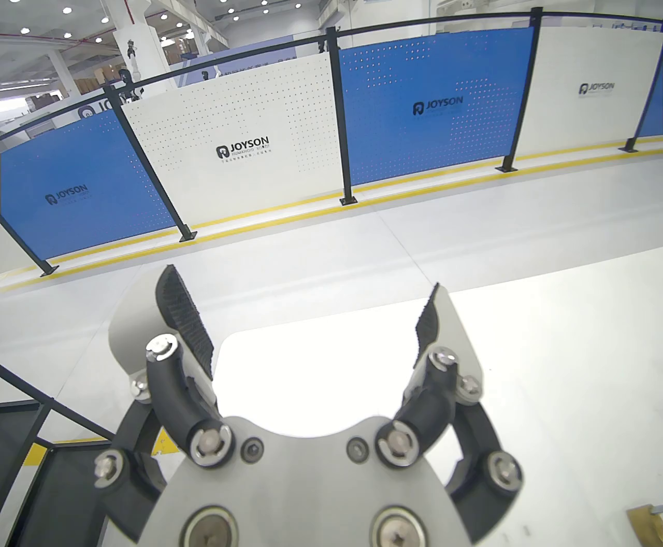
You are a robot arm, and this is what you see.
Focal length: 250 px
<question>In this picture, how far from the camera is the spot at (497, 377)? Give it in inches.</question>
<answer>Depth: 13.4 inches.</answer>
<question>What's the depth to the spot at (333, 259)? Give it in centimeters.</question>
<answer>Looks like 161.0 centimeters.</answer>
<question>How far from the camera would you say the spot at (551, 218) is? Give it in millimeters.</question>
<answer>I'd estimate 1516 millimeters.</answer>
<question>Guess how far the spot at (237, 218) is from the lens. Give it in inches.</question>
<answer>86.8 inches, roughly.</answer>
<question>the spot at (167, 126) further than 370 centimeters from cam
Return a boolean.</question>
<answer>False</answer>
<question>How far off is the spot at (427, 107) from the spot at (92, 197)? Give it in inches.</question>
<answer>It's about 106.0 inches.</answer>
